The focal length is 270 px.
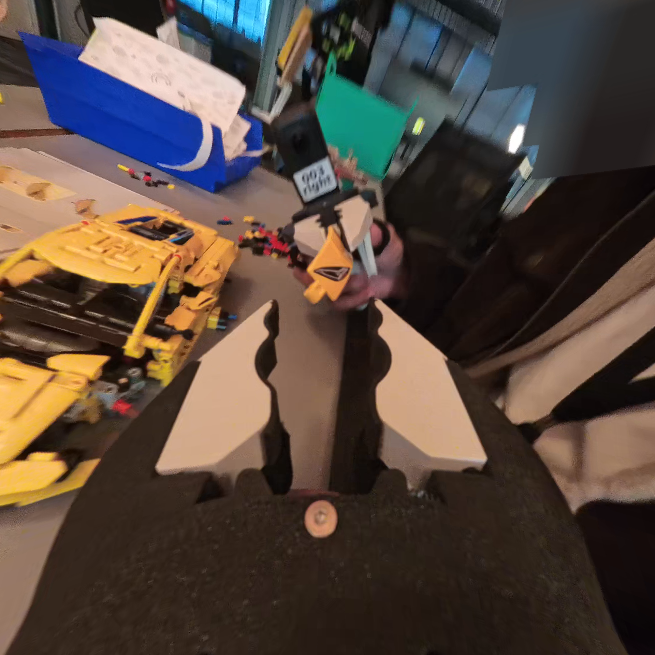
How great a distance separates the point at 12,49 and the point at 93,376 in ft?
14.90

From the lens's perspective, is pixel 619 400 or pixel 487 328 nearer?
pixel 619 400

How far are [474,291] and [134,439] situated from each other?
1.150 feet

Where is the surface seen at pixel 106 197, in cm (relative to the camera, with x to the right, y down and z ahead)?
(-27.9, -16.5, 34.8)

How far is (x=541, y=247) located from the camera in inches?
10.95

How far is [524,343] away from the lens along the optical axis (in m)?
0.26

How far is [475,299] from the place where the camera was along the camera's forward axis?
32.6cm

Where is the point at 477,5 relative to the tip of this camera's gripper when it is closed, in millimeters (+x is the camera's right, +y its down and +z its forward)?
(2283, -4881, 4023)

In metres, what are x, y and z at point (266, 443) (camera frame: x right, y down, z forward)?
(-0.016, 0.030, 0.071)

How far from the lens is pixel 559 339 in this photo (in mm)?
248

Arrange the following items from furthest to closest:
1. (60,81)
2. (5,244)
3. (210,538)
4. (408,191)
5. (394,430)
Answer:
(408,191), (60,81), (5,244), (394,430), (210,538)

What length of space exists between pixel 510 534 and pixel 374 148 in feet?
4.72

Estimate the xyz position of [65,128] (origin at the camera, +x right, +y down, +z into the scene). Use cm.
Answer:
(-42.0, -31.9, 44.0)

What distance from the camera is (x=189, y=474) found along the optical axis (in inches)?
2.38

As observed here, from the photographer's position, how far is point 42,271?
7.28 inches

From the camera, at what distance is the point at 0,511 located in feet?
0.42

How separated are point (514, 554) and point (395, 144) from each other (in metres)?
1.46

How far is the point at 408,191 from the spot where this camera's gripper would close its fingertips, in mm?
1309

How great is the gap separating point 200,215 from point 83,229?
0.773ft

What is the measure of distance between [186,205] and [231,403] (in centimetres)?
43.4

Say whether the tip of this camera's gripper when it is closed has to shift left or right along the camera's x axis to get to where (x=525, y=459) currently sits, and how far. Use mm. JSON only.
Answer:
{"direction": "right", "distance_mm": 46}

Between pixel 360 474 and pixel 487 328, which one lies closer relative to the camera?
pixel 360 474

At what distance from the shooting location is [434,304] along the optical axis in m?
0.36

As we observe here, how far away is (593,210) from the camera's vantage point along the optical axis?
245 millimetres

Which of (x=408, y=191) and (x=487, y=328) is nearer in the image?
(x=487, y=328)

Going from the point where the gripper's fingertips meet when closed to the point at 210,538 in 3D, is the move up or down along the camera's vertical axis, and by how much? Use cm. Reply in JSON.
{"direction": "down", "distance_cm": 5.0}

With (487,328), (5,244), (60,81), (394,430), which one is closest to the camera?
(394,430)
